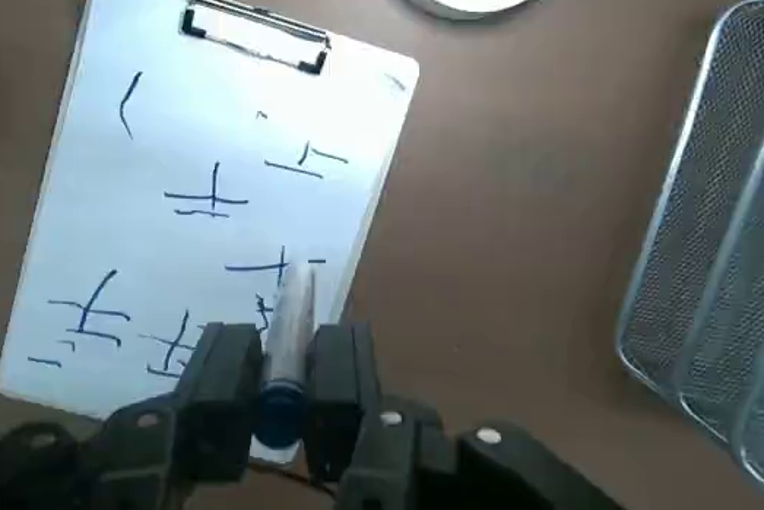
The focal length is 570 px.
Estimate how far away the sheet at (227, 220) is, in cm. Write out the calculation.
Real size: about 22.3 cm
Edge pixels: (42, 175), (360, 253)
Apparent size = sqrt((360 - 42)^2 + (253 - 175)^2) = 327 px
Distance from the camera = focal length * real size / apparent size = 570 * 22.3 / 327 = 38.9 cm
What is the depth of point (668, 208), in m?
0.356
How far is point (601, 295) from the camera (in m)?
0.415
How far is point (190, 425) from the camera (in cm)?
10.9
